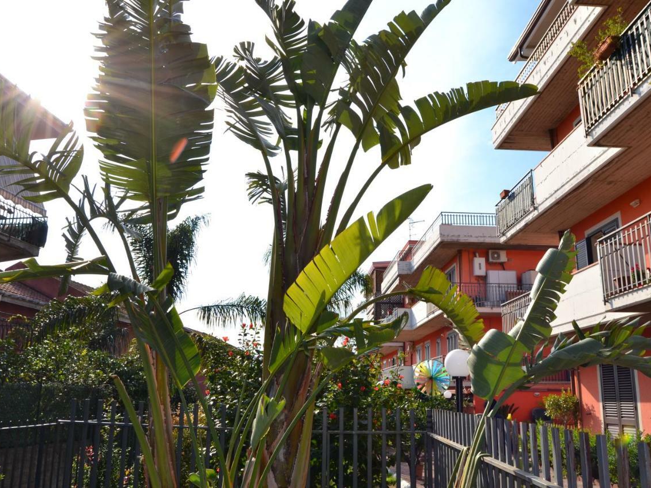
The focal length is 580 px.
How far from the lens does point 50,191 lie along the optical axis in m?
4.65

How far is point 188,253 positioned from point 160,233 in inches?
618

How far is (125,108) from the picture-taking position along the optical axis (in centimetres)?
424

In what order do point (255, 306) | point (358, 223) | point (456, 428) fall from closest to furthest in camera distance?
point (358, 223) → point (456, 428) → point (255, 306)

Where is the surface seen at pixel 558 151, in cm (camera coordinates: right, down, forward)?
(549, -217, 1373)

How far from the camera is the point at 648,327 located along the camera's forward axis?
1284 centimetres

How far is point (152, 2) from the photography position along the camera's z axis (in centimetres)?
433

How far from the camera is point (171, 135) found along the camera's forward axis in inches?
172

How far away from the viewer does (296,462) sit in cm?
437

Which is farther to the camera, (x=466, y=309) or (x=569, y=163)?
(x=569, y=163)

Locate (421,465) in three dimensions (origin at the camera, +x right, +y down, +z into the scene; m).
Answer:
(2.19, 5.08, 13.32)

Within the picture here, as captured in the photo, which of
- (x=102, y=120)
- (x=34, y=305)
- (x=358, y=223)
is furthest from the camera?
(x=34, y=305)

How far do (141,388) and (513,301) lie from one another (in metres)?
11.8

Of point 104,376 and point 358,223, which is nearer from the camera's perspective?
point 358,223

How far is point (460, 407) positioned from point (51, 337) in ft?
32.6

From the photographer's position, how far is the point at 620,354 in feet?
12.6

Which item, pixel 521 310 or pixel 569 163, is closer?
pixel 569 163

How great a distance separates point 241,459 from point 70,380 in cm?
912

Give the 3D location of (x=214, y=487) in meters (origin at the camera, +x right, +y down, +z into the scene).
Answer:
(-0.92, 2.02, 4.83)

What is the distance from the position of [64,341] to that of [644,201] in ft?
44.6

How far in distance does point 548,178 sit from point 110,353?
51.6ft

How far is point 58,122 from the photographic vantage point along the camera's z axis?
15.2m

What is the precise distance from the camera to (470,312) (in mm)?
4973
